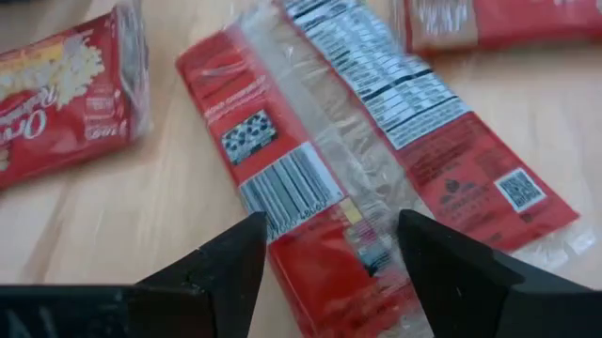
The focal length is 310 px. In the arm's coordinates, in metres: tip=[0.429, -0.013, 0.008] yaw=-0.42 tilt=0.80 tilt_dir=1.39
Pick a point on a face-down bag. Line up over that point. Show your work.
Face-down bag: pixel (366, 164)
Where the gripper would land: (332, 224)
Error right in the image ≈ 0.014 m
Error up in the image ≈ 0.023 m
Image right, in the arm's axes = (cos(yaw), sin(yaw)) = (cos(-0.42), sin(-0.42)) = (0.913, -0.408)
Image up, in the arm's axes = (-sin(yaw), cos(yaw)) = (0.408, 0.913)
Move = error right * image right + error up * image up = 0.014 * (0.913, -0.408) + 0.023 * (0.408, 0.913) = (0.022, 0.015) m
Goal = tip + move = (0.429, -0.013) + (0.022, 0.015) = (0.451, 0.002) m
Distance to move = sqrt(0.022^2 + 0.015^2) = 0.027 m
Already lined up (within 0.02 m)? 0.027 >= 0.02, so no
